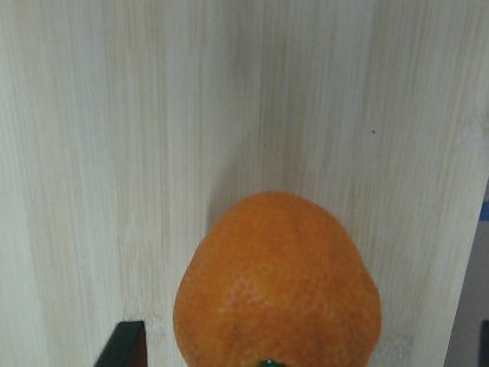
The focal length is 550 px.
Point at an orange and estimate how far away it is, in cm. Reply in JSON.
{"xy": [276, 306], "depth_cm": 16.8}
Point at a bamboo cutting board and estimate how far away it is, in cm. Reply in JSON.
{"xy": [79, 118], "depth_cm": 21.3}
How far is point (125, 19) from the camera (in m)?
0.198
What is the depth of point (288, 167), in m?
0.218
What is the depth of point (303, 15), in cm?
19.4
